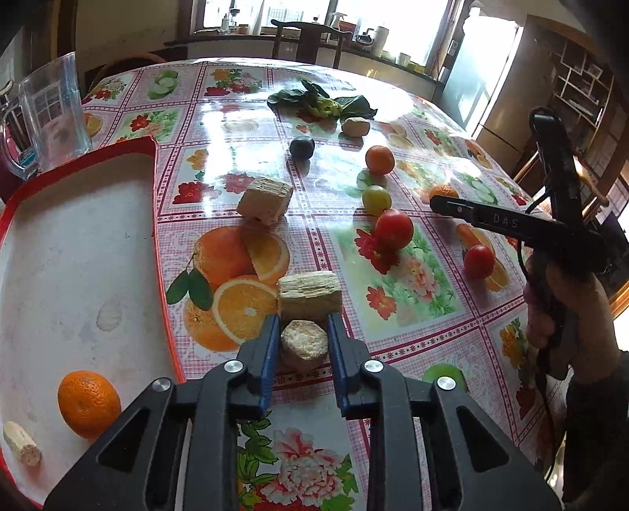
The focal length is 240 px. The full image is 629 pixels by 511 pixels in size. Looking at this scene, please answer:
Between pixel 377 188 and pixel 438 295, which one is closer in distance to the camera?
pixel 438 295

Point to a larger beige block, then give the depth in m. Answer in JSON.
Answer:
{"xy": [309, 296], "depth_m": 0.122}

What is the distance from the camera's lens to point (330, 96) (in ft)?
1.208

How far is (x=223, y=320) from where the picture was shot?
0.425 feet

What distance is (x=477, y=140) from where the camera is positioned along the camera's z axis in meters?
1.050

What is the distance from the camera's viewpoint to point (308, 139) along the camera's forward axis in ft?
0.753

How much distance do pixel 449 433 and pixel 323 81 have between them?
523mm

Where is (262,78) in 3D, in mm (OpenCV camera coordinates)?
(-69, -316, 339)

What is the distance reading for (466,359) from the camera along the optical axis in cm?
13.6

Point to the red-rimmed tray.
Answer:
[79,236]

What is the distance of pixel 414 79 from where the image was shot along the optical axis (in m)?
1.251

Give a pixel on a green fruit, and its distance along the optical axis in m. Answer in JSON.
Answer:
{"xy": [376, 199], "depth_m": 0.193}

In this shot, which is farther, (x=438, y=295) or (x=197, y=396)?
(x=438, y=295)

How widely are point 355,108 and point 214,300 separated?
14.35 inches

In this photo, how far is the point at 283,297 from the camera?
121mm

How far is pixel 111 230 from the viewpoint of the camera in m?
0.145

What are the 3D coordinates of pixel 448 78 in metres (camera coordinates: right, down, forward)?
(1.066, -1.304, 1.153)

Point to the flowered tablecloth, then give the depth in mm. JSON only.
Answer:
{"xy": [413, 334], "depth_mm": 144}

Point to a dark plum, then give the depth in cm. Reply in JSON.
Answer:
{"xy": [302, 147], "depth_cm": 22.7}

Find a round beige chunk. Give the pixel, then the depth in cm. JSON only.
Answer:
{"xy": [304, 345], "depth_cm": 11.1}

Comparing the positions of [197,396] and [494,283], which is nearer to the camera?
[197,396]

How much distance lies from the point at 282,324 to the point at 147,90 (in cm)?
42.2

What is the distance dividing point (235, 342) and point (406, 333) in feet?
0.352
